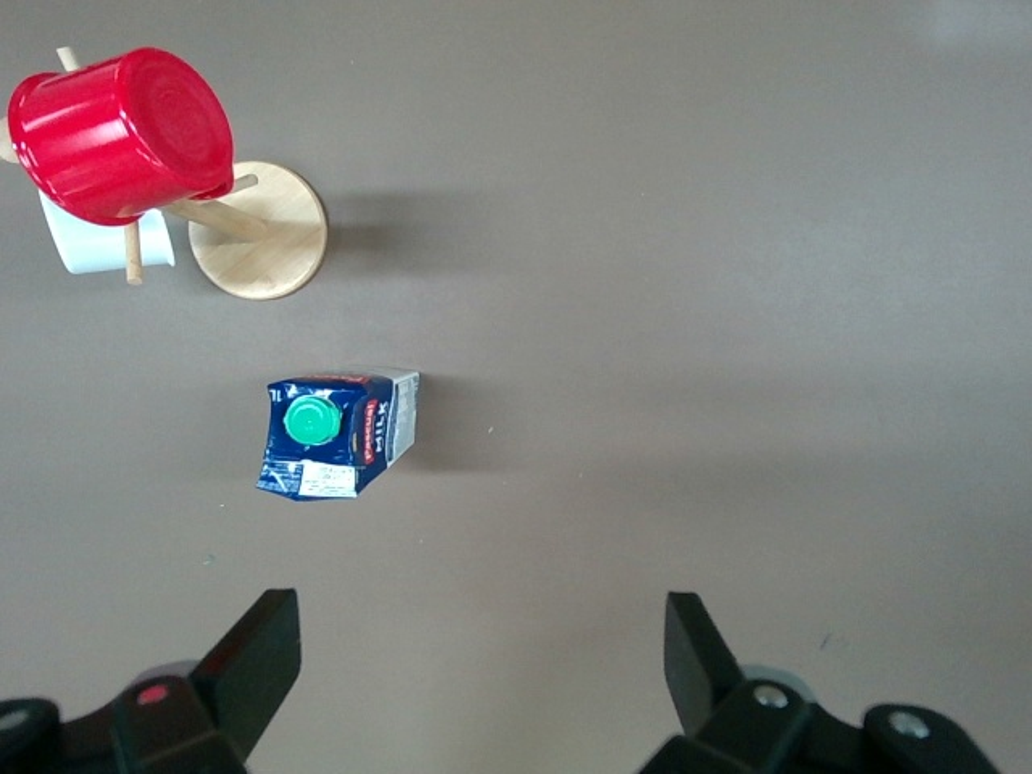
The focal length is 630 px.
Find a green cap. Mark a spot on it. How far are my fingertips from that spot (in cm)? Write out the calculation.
Where the fingertips would meet: at (481, 630), depth: about 16.4 cm
Green cap: at (313, 418), depth: about 40.2 cm
Ahead = object depth - fingertip depth = 40.2 - 16.4 = 23.8 cm
Right of the fingertips: about -12.3 cm
Down from the fingertips: about -4.6 cm
Distance = sqrt(ahead^2 + right^2 + down^2) = sqrt(23.8^2 + (-12.3)^2 + (-4.6)^2) = 27.2 cm
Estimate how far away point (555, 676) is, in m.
0.63
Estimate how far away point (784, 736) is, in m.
0.09
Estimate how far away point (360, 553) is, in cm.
61.7
